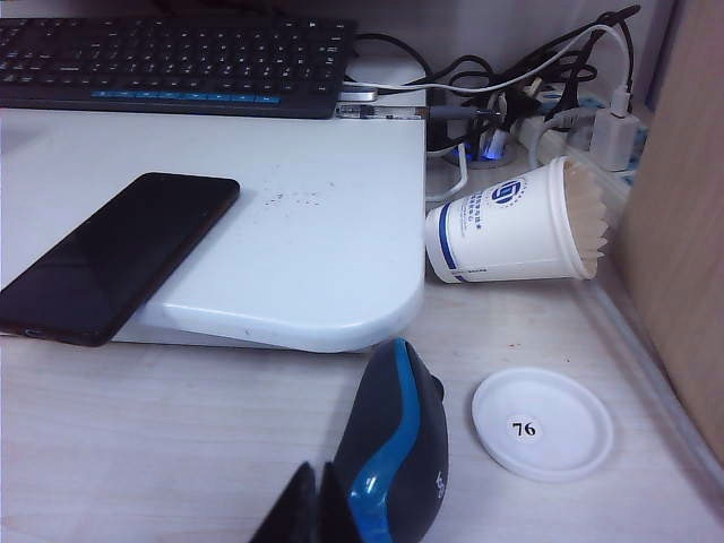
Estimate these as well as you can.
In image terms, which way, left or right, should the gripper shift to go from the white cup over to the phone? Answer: left
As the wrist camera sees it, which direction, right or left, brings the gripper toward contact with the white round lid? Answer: right
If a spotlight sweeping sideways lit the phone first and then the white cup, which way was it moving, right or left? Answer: right
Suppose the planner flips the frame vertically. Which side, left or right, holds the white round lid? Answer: right
